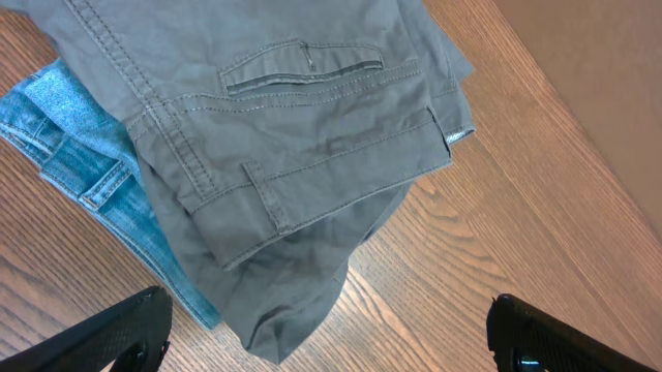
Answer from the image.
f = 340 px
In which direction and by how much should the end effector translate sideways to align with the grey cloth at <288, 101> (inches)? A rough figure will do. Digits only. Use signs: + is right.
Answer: -1
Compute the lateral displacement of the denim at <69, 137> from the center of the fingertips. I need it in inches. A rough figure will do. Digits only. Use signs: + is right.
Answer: -6
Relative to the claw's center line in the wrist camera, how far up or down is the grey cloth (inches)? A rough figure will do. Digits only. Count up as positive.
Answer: +1
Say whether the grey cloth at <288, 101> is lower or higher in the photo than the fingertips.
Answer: Higher
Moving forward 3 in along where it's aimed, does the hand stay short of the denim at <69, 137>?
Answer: Yep
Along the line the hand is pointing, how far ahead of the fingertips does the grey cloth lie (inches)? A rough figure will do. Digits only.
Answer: 6
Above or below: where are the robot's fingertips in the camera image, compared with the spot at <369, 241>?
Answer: Below
